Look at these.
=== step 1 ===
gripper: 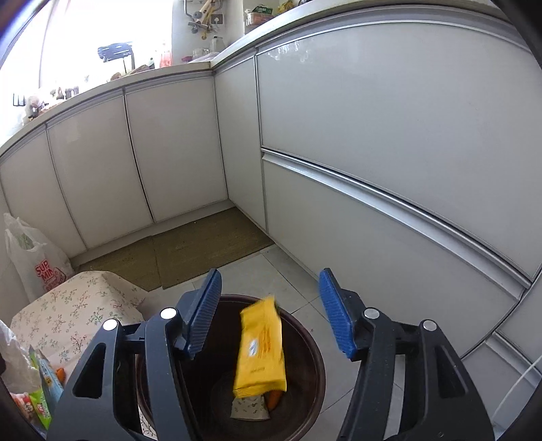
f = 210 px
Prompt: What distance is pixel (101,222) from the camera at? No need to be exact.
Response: 29 in.

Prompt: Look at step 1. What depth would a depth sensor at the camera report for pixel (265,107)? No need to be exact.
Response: 21 in.

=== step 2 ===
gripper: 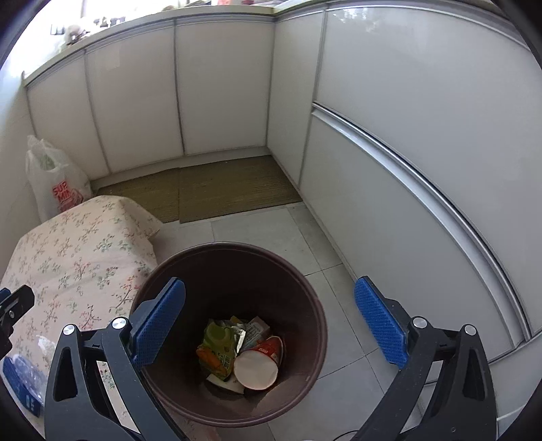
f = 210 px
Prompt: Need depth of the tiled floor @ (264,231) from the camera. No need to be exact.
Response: 28 in.

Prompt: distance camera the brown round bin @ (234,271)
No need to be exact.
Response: 13 in.

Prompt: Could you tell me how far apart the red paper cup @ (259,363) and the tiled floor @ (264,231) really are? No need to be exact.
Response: 18 in.

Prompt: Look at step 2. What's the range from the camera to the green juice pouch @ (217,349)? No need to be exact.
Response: 15 in.

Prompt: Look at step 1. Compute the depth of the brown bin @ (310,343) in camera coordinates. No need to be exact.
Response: 9 in.

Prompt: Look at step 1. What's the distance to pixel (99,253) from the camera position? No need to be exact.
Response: 31 in.

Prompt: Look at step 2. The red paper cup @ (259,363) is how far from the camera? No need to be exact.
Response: 14 in.

